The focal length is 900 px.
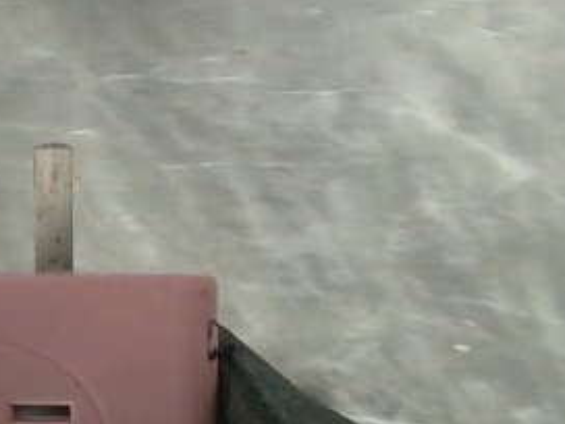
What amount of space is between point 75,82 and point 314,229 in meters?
0.084

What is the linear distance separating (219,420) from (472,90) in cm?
14.3

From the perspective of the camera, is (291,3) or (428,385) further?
(428,385)

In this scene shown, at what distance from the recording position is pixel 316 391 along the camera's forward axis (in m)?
0.327

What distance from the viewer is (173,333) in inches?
4.52

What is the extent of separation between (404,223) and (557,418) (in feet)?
0.295

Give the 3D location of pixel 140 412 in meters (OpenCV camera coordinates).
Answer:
(-0.018, 0.025, 0.112)

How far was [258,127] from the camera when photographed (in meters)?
0.259

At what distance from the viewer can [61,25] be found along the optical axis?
0.810ft

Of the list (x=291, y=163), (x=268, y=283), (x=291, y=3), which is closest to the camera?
(x=291, y=3)

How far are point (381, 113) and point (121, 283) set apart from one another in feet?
0.486

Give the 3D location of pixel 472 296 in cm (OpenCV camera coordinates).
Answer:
(5.4, 2.5, 28.6)

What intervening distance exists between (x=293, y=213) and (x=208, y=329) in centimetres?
16.0

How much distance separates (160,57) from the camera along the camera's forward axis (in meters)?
0.249

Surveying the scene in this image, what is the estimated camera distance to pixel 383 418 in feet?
1.078

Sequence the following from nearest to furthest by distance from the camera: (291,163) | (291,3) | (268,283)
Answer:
(291,3), (291,163), (268,283)

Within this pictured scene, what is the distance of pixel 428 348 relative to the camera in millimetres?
303

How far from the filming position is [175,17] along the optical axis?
24.0cm

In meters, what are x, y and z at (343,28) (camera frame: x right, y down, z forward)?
(0.014, -0.046, 0.236)

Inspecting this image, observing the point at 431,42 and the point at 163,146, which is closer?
the point at 431,42

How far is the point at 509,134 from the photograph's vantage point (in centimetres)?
24.9

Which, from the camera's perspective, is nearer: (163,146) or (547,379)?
(163,146)

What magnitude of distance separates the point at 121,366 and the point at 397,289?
0.607 feet
